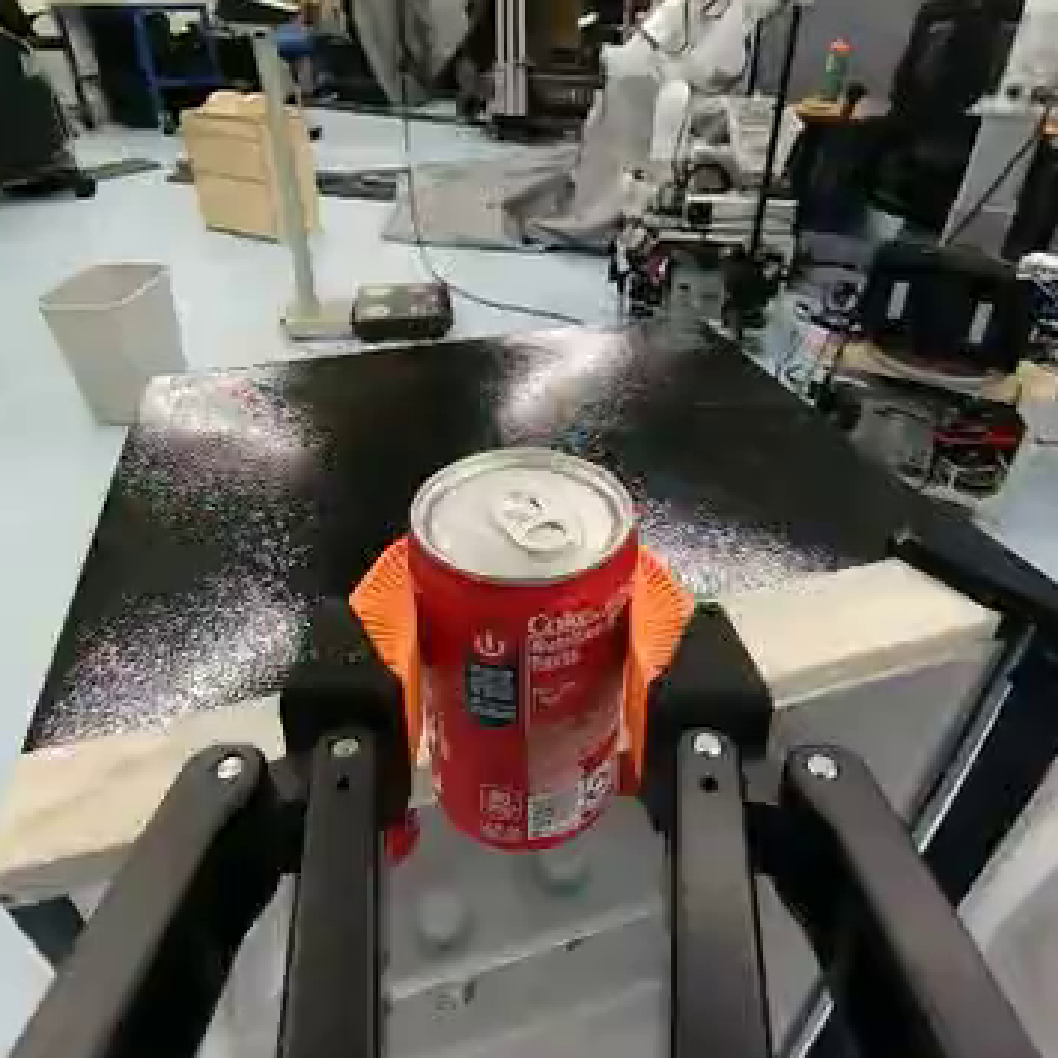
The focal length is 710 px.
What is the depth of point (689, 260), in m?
2.39
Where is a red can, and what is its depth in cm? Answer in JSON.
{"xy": [520, 531], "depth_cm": 17.3}
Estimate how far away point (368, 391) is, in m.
0.53
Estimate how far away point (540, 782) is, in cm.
19.3
